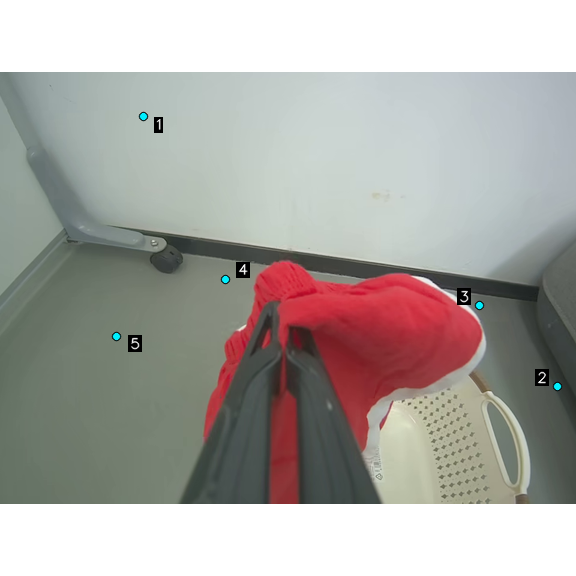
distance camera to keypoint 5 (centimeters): 52.5
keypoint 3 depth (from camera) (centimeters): 67.2
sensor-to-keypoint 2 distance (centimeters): 55.4
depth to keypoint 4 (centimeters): 64.8
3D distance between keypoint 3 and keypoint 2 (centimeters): 21.3
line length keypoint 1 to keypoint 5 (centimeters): 38.6
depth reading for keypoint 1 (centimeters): 47.6
